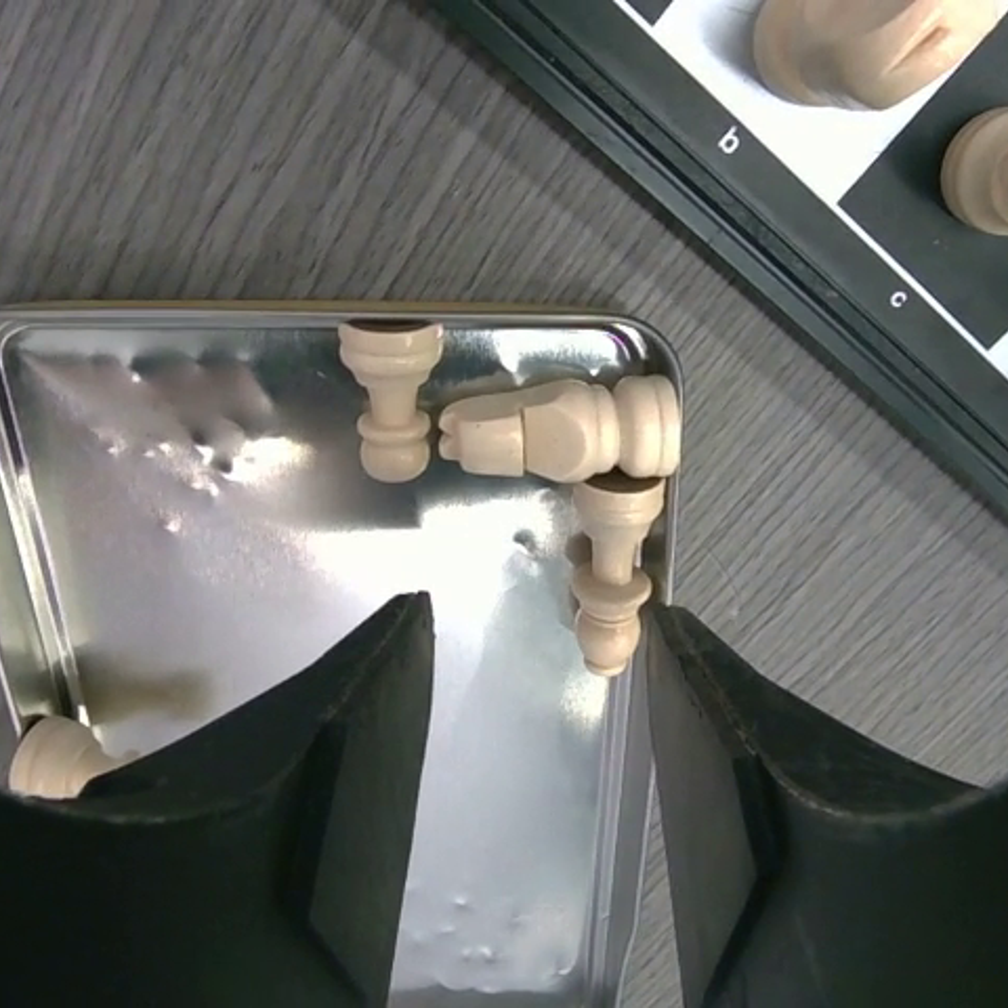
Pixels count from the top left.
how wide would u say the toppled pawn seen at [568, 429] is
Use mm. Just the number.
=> 16
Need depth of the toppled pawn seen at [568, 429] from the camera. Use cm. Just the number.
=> 14.5
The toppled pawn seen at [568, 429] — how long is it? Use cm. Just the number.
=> 3.9
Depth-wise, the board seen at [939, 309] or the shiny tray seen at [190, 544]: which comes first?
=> board
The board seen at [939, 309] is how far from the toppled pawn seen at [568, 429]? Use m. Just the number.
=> 0.060
